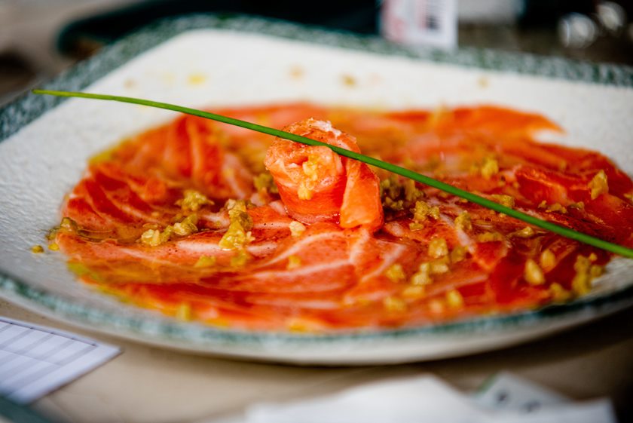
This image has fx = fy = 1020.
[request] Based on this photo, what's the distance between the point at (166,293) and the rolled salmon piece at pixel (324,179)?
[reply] 6.8 centimetres
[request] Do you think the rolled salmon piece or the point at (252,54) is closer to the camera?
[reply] The rolled salmon piece
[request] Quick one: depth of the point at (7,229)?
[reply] 35.5 centimetres
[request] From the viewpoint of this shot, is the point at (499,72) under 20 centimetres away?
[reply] No
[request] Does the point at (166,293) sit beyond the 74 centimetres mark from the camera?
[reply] No
